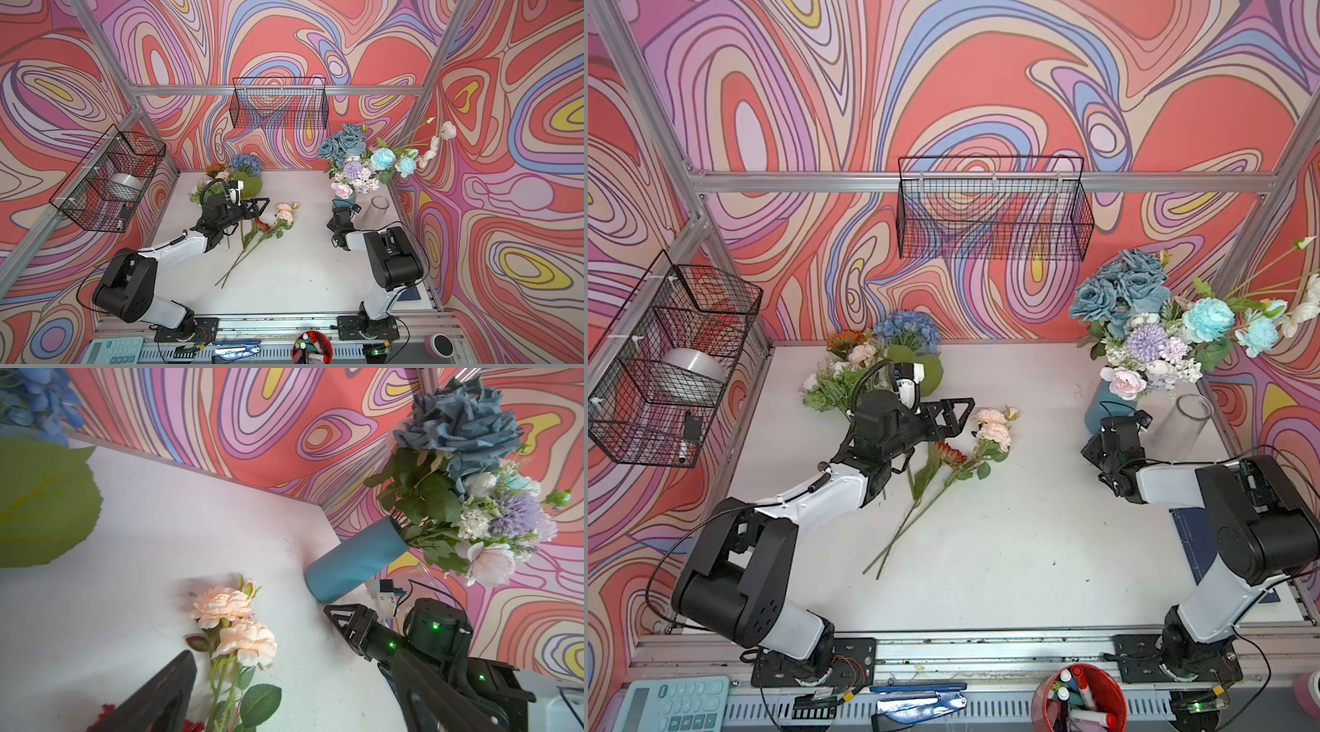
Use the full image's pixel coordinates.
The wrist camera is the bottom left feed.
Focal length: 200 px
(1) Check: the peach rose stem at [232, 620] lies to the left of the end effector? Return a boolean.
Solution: true
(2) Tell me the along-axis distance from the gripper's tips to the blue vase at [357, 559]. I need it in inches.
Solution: 11
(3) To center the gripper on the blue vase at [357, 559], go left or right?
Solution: right
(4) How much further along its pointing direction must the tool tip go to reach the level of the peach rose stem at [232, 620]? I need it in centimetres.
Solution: 12
